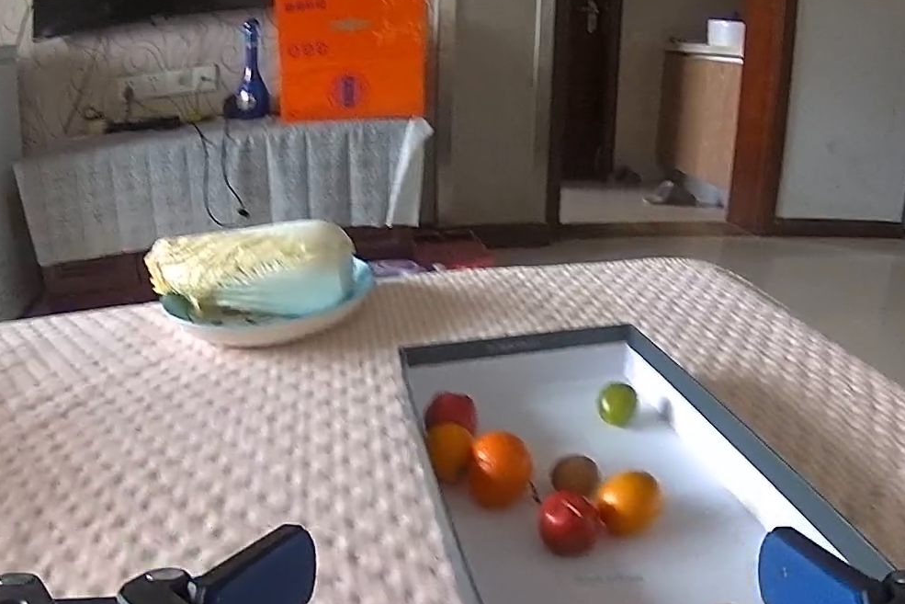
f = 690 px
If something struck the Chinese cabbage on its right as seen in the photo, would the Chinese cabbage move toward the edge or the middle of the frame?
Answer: the edge
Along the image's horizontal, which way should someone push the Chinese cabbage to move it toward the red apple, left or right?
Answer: right
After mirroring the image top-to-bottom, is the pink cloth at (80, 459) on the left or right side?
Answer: left
